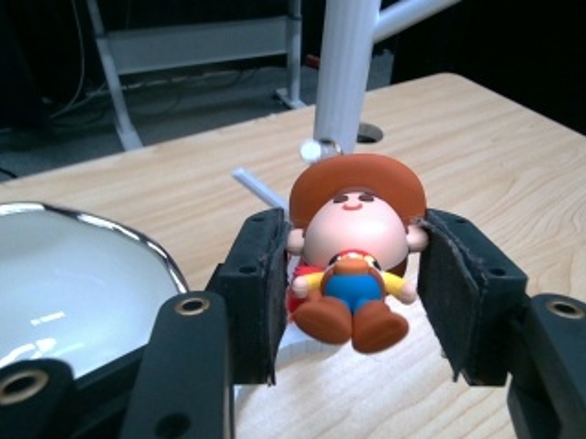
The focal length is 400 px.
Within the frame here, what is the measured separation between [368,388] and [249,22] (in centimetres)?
165.3

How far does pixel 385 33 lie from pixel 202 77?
7.045ft

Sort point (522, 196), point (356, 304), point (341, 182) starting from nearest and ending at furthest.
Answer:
point (356, 304)
point (341, 182)
point (522, 196)

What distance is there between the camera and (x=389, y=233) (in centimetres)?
9.0

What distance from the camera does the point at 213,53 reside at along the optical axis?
1.625 m

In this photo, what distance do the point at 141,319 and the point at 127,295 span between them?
0.016m

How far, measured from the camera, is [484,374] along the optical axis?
0.076 metres

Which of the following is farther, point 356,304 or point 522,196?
point 522,196

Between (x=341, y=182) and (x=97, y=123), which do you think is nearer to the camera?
(x=341, y=182)

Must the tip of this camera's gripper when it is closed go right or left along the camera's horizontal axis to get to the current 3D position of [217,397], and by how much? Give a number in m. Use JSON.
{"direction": "left", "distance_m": 0.026}

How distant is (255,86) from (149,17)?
56.4 centimetres

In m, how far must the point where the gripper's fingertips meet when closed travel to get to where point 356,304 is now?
0.034

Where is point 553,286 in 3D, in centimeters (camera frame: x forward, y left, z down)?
(29.9, -20.5, 5.3)

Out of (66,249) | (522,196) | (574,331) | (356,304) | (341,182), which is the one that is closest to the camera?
(574,331)

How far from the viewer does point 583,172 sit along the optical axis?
1.369 ft

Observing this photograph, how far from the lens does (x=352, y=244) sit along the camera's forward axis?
8.9cm

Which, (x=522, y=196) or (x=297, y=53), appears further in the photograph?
(x=297, y=53)

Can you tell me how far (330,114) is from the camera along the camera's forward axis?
162 millimetres

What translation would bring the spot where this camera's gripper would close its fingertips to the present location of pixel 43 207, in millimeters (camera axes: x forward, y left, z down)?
(76, 131, -13)

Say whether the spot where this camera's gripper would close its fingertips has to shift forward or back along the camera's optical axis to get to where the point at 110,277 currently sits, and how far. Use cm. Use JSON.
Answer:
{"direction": "forward", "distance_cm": 10.5}

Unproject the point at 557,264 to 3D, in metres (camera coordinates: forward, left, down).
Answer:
(0.316, -0.220, 0.037)

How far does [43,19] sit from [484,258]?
2.007 m

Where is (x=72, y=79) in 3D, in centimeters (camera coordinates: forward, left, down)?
(178.8, 96.4, -61.4)

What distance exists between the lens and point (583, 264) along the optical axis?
31.7cm

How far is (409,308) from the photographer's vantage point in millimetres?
282

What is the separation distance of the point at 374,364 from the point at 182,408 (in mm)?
222

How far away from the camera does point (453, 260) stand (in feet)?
0.269
